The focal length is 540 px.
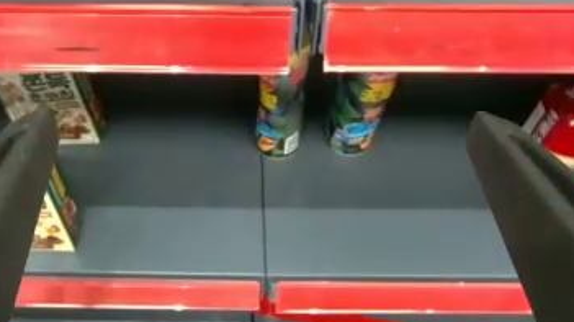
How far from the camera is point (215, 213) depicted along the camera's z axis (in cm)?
65.5

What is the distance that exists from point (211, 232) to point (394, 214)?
0.224m

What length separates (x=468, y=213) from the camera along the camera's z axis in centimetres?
68.2

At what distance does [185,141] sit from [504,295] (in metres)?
0.428

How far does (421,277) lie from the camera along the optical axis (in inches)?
24.76

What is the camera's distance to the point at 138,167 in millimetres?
685

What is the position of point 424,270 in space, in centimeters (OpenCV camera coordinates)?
(15.4, 12.4, 63.3)

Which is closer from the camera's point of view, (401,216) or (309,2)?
(309,2)

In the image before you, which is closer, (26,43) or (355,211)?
(26,43)

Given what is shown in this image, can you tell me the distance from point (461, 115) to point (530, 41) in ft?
1.464

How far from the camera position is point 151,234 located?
2.077ft

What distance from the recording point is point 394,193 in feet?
2.260

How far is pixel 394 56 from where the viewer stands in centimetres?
33.8

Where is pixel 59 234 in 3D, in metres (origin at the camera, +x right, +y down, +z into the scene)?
(-0.261, 0.085, 0.591)

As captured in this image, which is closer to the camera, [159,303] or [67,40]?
[67,40]

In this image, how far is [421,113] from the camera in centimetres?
76.7

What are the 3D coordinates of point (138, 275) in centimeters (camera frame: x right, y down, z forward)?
(-17.2, 13.2, 60.4)

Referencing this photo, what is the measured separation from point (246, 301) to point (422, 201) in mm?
250

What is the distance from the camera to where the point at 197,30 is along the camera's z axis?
32.3 cm

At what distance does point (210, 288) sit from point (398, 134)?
325mm

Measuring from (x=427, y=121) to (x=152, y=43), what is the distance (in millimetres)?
512
